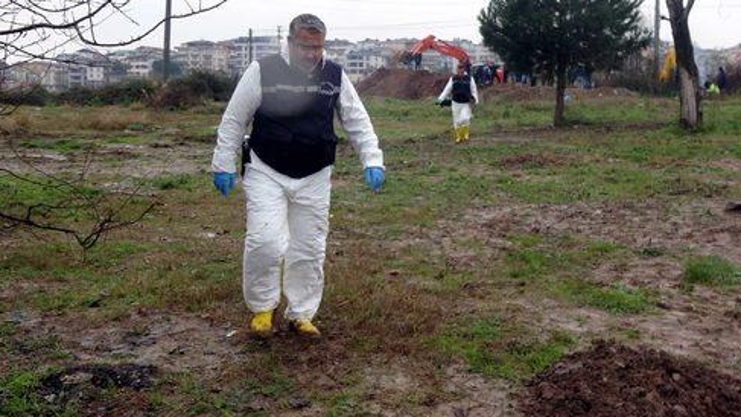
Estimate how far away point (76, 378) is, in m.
4.191
